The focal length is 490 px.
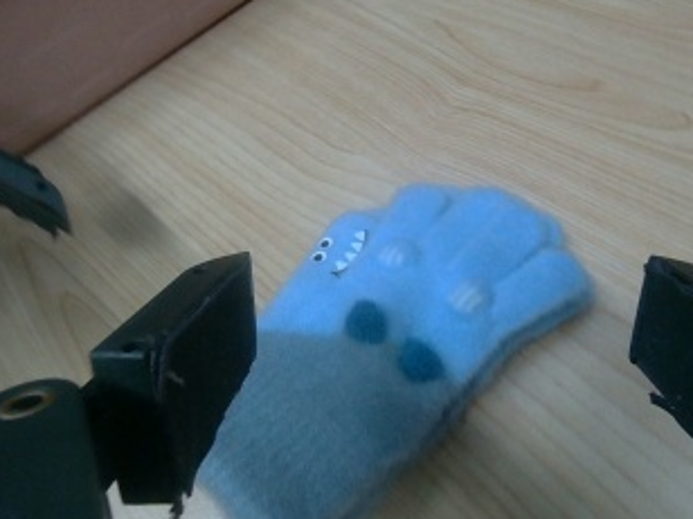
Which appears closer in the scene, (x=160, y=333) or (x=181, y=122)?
(x=160, y=333)

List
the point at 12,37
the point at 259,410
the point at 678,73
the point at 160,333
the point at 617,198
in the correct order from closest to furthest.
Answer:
the point at 160,333 → the point at 259,410 → the point at 617,198 → the point at 678,73 → the point at 12,37

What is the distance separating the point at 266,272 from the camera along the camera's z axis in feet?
0.656

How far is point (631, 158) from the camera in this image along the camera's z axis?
0.609 feet

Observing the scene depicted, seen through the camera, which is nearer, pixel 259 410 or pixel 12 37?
pixel 259 410

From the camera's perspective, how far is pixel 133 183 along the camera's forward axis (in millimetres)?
248

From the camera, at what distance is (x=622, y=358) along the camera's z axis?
0.484 feet

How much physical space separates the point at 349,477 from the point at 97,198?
0.192m

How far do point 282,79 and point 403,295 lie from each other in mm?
160

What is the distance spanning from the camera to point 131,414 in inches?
2.69

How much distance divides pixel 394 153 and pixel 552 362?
0.371ft

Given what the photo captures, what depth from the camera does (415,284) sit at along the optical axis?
0.531 feet

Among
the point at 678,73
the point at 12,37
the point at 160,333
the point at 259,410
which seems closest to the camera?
the point at 160,333

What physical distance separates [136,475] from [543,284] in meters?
0.129

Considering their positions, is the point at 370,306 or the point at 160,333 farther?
the point at 370,306

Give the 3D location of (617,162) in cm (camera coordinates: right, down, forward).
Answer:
(10.9, -3.9, 18.6)

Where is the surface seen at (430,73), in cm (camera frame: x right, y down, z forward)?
(4.3, -9.3, 24.1)

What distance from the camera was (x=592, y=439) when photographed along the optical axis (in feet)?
0.453

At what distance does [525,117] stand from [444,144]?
0.038 meters

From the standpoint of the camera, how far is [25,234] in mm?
245

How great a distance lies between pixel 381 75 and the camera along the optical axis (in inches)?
9.80

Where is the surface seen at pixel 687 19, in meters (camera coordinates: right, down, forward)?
(0.165, -0.117, 0.220)

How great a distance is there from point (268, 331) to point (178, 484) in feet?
0.290
